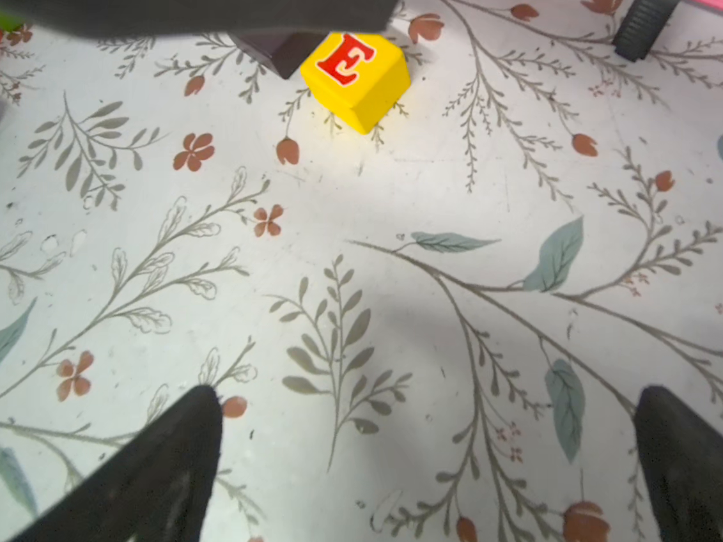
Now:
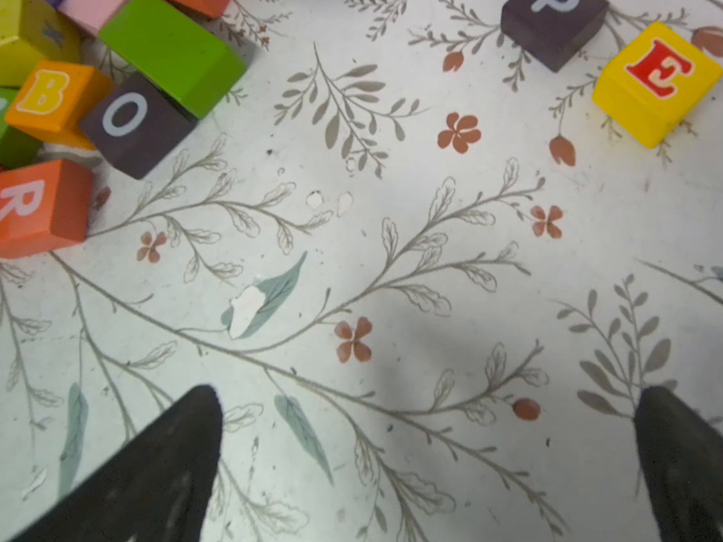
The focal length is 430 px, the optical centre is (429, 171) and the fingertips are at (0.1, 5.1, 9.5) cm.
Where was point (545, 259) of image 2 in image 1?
[263, 257]
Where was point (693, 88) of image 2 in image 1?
[374, 71]
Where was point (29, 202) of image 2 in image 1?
out of view
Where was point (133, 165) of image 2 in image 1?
out of view
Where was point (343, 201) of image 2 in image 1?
[77, 239]
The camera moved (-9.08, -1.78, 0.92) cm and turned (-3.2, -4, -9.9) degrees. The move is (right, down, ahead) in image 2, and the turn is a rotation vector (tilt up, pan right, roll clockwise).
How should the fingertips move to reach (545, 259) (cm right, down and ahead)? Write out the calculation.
Match in image 1: (263, 257)
Lens distortion: small
Corrected for the turn = (263, 257) rotated by (3.2, 4, 9.9) degrees = (288, 204)
Shift in x = 288 - 545 = -257 px
Pixels from centre = 288 - 429 = -141 px
Depth = (focal length * move right - pixels from centre * move ahead) / shift = (430 * (-9.08) - (-141) * 0.92) / (-257) = (-3904.4 - (-129.72)) / (-257) = -3774.68 / (-257) = 14.7 cm
Right of the camera ≈ 4.0 cm
Down from the camera ≈ 2.8 cm
Offset = (right, down, depth) - fingertips = (4.0, 2.8, 14.7) - (0.1, 5.1, 9.5) = (3.9, -2.3, 5.2) cm
Is that point where the fingertips would close? no
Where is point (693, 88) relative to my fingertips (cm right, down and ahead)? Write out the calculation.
Match in image 1: (374, 71)
Lens distortion: small
Corrected for the turn = (374, 71) rotated by (3.2, 4, 9.9) degrees = (424, 41)
Shift in x = 424 - 693 = -269 px
Pixels from centre = 424 - 429 = -5 px
Depth = (focal length * move right - pixels from centre * move ahead) / shift = (430 * (-9.08) - (-5) * 0.92) / (-269) = (-3904.4 - (-4.6)) / (-269) = -3899.8 / (-269) = 14.5 cm
Right of the camera ≈ 8.9 cm
Down from the camera ≈ -2.6 cm
Offset = (right, down, depth) - fingertips = (8.9, -2.6, 14.5) - (0.1, 5.1, 9.5) = (8.8, -7.7, 5.0) cm
Is that point where the fingertips would close? no
